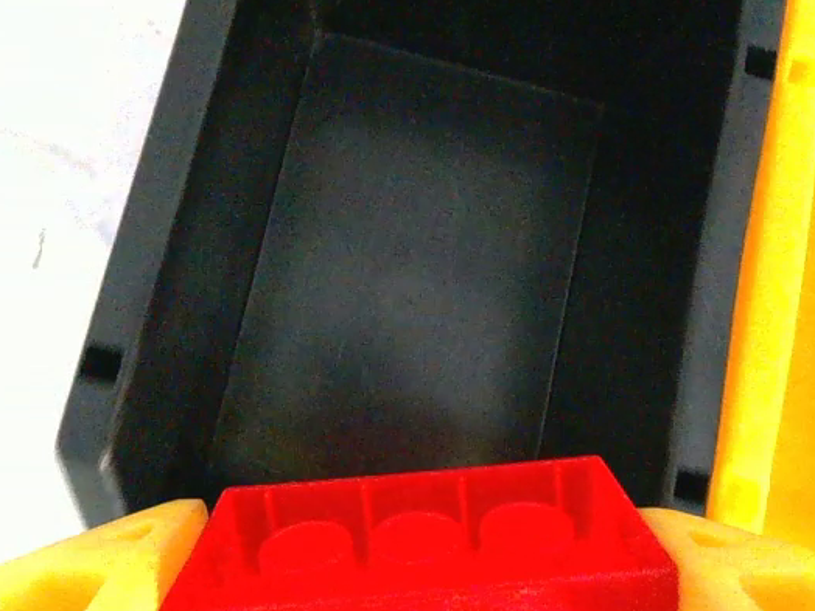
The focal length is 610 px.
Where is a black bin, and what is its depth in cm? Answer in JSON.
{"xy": [433, 226], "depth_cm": 19.5}
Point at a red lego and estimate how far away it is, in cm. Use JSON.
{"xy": [518, 571], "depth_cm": 6.1}
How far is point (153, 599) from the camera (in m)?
0.062
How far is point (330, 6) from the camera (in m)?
0.183
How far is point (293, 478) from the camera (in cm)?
18.3
